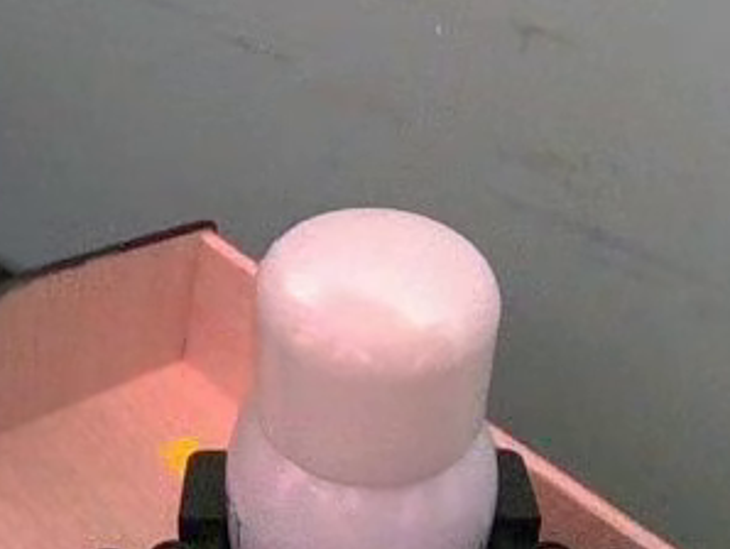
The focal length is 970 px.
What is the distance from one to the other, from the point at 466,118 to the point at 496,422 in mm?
120

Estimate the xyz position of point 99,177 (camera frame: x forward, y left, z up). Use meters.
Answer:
(0.472, 0.132, 0.048)

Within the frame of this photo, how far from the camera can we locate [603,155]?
1.042ft

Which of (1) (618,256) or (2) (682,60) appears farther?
(1) (618,256)

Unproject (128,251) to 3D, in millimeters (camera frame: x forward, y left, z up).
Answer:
(311, 77, 8)

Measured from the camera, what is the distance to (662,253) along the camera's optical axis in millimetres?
318

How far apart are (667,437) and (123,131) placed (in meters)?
0.27

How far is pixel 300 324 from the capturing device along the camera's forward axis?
0.12m

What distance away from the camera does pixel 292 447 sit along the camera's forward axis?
13.5cm

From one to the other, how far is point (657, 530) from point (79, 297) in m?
0.22

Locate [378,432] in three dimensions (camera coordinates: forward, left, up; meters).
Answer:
(0.128, -0.002, -0.020)

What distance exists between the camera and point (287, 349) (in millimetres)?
126

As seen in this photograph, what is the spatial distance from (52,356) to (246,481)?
0.608 feet

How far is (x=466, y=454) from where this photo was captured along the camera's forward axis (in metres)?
0.14

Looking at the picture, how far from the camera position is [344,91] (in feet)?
1.21

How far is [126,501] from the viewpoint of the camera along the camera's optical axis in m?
0.29

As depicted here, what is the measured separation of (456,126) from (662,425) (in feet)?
0.41

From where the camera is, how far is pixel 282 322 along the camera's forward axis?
0.13 metres

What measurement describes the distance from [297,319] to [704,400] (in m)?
0.24

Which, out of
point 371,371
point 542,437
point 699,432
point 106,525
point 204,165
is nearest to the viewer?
point 371,371

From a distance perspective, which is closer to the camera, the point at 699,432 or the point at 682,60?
the point at 682,60

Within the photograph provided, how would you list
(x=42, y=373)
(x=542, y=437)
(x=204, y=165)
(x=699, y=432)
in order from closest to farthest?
(x=42, y=373) < (x=699, y=432) < (x=542, y=437) < (x=204, y=165)

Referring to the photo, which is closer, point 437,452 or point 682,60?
point 437,452
